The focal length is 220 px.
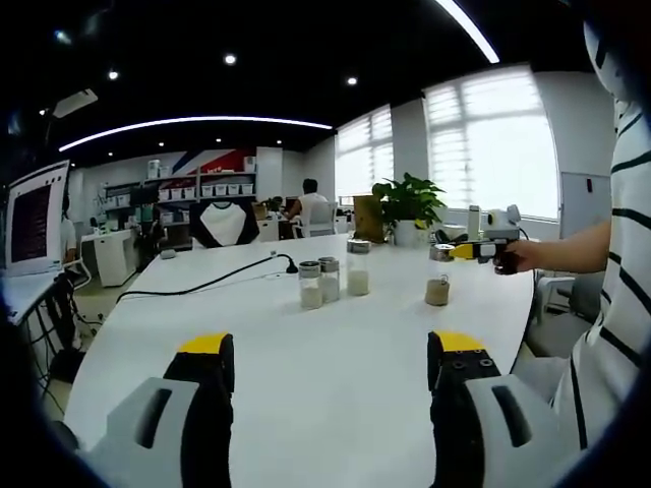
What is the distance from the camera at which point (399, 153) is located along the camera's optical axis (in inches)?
113.06

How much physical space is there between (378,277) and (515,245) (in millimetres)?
377

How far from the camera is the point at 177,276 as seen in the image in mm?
553

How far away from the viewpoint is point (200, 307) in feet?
1.24

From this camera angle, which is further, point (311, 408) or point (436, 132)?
point (436, 132)

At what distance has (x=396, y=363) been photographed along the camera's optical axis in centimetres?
24.1

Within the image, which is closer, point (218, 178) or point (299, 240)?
point (299, 240)

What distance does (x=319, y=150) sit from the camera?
493.9 cm

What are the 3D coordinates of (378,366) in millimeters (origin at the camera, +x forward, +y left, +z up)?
(239, -60, -163)

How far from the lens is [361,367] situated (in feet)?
0.78

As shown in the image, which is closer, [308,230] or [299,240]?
[299,240]

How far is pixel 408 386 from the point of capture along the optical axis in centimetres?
19.5

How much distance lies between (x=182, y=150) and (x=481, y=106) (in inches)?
235.09

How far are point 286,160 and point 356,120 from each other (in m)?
2.33

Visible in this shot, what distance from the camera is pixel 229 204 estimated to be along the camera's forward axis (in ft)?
4.18

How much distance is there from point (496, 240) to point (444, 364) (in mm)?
380

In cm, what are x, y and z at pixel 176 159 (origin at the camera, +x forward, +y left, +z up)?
(392.8, 384.9, 201.7)
